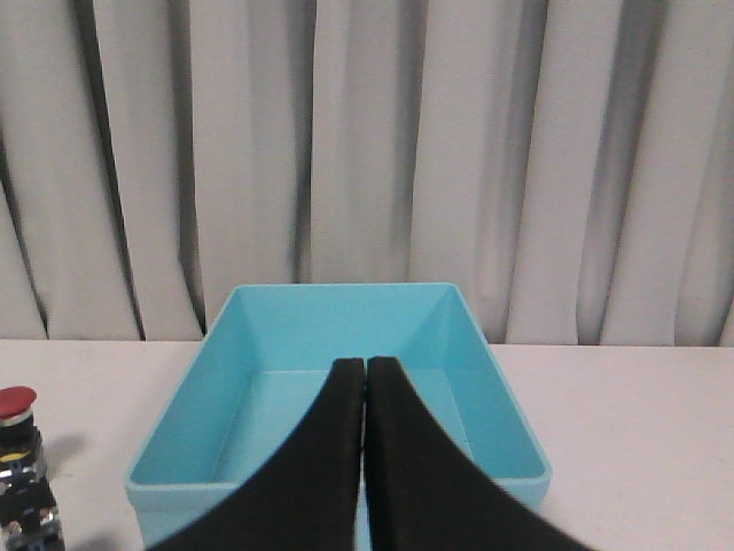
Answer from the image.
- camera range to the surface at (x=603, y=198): 63.2 centimeters
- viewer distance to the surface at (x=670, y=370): 63.0 centimeters
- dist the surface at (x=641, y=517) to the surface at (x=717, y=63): 41.6 centimeters
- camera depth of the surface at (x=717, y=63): 54.1 centimeters
